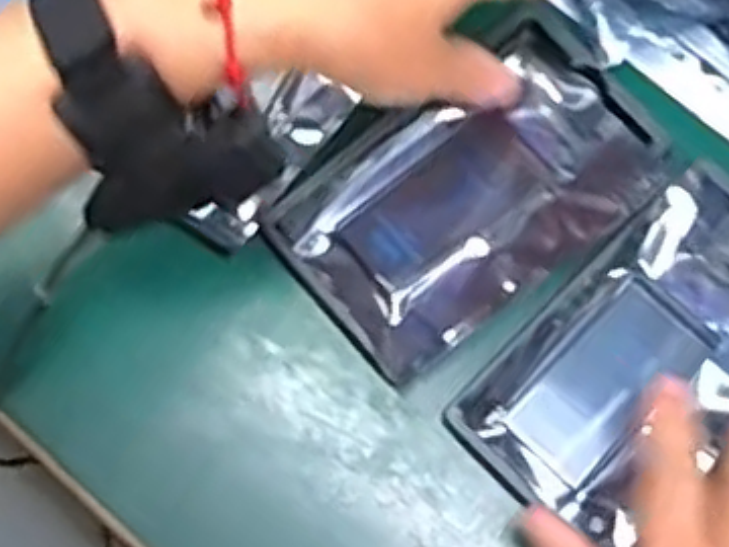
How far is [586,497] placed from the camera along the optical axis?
479mm

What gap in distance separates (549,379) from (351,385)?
0.268ft

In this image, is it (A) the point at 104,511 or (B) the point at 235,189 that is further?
(A) the point at 104,511

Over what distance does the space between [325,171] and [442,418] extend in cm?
11.6

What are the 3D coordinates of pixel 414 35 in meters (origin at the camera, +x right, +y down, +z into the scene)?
(0.017, -0.082, 0.413)

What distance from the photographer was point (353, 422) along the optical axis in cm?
49.3

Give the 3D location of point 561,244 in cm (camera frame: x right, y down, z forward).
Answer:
(8.2, -1.2, 49.5)

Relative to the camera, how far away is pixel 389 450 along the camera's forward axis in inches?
19.24

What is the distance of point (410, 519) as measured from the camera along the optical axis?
0.483m

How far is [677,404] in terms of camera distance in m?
0.428

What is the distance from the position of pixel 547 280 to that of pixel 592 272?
0.020 meters

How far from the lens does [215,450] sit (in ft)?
1.632

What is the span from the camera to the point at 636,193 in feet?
1.635

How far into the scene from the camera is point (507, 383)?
0.489 m

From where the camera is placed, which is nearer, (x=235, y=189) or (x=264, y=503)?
(x=235, y=189)

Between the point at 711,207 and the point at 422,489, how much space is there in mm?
169

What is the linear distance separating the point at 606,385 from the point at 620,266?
5.1cm

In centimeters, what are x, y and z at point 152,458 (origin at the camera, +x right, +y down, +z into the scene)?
(-8.7, 7.7, 50.0)

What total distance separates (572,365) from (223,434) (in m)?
0.146

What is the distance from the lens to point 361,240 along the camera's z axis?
0.507m
